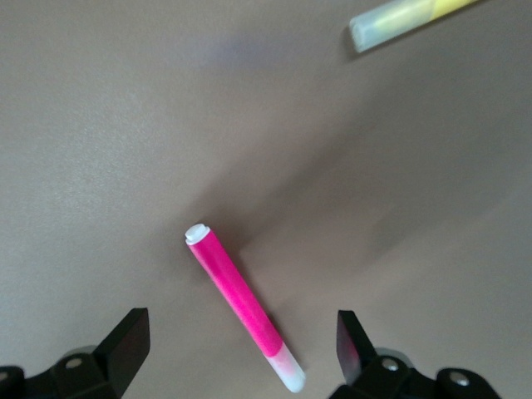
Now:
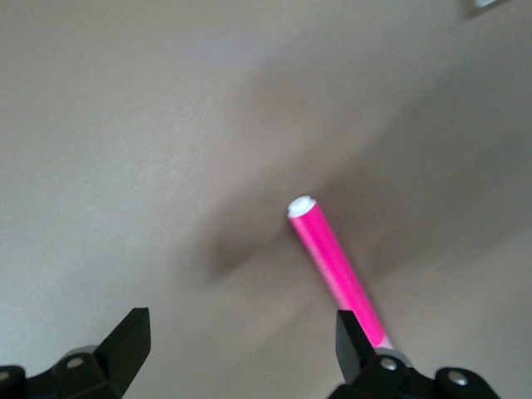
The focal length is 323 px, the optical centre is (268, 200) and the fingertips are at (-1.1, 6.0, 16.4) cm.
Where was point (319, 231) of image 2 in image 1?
[214, 256]
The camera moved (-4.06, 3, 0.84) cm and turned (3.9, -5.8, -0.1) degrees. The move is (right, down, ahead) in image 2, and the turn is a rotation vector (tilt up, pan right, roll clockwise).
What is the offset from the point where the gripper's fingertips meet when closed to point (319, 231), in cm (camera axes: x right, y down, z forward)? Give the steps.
Match in image 1: (214, 256)
Lens distortion: small
Without the rotation = (214, 256) rotated by (-3.9, 5.8, 0.1) degrees = (247, 278)
Parallax in x = 247 - 319 = -72 px
Pixels from centre = 247 - 268 = -21 px
Depth = (focal length * move right - pixels from centre * move ahead) / parallax = (323 * (-4.06) - (-21) * 0.84) / (-72) = (-1311.38 - (-17.64)) / (-72) = -1293.74 / (-72) = 18.0 cm
Right of the camera = (x - centre x) * depth / focal length = (319 - 268) * 18.0 / 323 = 2.8 cm
Down from the camera = (y - centre y) * depth / focal length = (231 - 200) * 18.0 / 323 = 1.7 cm
Offset = (right, down, depth) - fingertips = (2.8, 1.7, 18.0) - (-1.1, 6.0, 16.4) = (3.9, -4.3, 1.6) cm
Between the fingers? no
